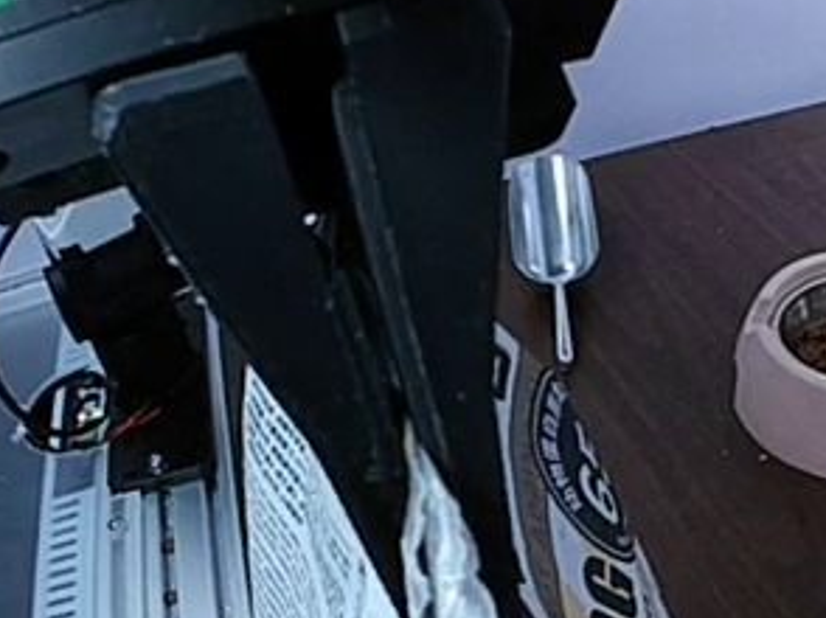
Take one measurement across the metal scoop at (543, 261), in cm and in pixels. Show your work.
True size ≈ 5.4 cm
Endpoints: (515, 264), (597, 258)
Size in pixels = √((597 - 515)² + (264 - 258)²) = 82 px
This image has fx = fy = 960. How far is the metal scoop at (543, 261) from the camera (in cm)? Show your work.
Depth = focal length × true size / size in pixels = 960 × 5.4 / 82 = 63.2 cm
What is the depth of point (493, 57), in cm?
11.1
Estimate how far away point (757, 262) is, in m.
0.658
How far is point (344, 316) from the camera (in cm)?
11.4
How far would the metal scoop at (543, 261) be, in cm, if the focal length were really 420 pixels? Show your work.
Depth = focal length × true size / size in pixels = 420 × 5.4 / 82 = 27.7 cm
